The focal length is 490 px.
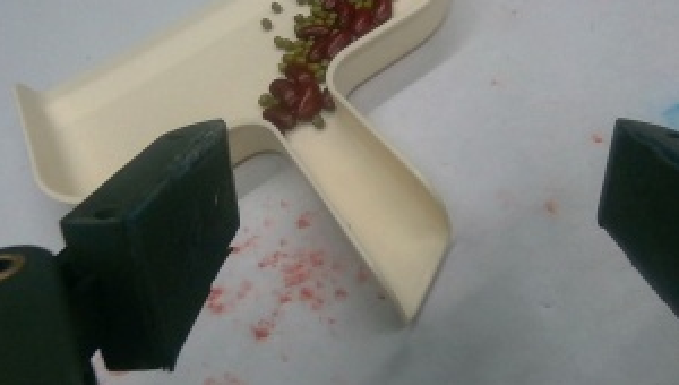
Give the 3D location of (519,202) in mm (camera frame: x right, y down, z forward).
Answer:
(55, 3, 146)

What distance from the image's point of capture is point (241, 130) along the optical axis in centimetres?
17.6

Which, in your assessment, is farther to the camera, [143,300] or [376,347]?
[376,347]

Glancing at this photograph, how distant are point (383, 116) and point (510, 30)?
0.200ft

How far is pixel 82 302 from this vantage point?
0.231 feet

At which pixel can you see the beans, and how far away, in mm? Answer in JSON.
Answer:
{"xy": [329, 16], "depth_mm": 210}

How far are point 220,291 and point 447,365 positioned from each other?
0.240ft

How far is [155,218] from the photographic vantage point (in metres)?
0.08

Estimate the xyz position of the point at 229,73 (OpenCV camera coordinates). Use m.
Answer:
(-0.046, -0.051, 0.214)

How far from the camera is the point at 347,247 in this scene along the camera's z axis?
154 millimetres

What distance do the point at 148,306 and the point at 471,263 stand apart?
0.09 m

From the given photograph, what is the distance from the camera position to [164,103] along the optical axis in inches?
8.53

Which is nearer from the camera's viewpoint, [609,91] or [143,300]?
[143,300]

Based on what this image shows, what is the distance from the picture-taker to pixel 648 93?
0.15 metres

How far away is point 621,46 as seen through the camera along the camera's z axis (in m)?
0.16

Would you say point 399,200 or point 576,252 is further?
point 399,200

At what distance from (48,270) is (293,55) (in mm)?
149

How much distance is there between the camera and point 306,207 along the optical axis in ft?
0.55
